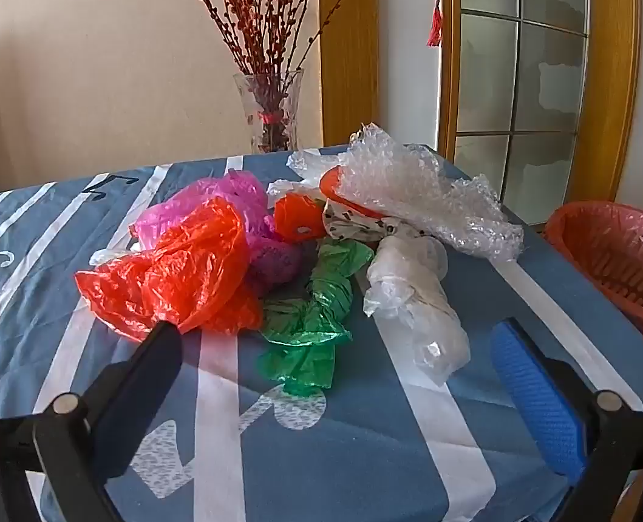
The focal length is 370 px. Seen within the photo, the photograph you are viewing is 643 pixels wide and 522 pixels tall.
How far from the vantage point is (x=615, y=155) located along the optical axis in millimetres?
1230

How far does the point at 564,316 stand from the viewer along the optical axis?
26.1 centimetres

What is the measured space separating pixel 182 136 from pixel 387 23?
25.63 inches

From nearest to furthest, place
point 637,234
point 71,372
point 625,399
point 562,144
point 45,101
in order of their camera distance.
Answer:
point 625,399, point 71,372, point 637,234, point 45,101, point 562,144

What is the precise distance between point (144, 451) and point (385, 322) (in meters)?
0.192

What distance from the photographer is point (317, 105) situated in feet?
3.158

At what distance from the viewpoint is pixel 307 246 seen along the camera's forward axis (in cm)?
35.6

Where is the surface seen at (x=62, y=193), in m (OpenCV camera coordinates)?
(-0.458, -0.104, 0.535)

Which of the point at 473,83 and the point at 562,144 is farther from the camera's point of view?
the point at 562,144

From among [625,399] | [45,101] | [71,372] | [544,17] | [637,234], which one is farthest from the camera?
[544,17]

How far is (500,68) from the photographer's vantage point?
1245mm

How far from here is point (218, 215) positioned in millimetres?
262

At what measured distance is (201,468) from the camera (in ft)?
0.590

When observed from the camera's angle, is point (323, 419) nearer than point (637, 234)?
Yes

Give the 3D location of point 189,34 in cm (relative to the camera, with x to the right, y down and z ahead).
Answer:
(-35.2, -57.5, 79.5)

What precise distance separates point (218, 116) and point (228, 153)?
0.111 m

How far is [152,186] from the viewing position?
529mm

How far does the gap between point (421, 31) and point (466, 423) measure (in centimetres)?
102.5

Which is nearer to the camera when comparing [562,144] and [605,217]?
[605,217]

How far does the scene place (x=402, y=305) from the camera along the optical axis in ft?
0.811

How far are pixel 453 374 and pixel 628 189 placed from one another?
180.8 cm

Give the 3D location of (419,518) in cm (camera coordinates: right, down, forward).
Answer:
(4.8, 13.7, 15.6)

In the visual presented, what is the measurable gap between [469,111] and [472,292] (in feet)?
4.266
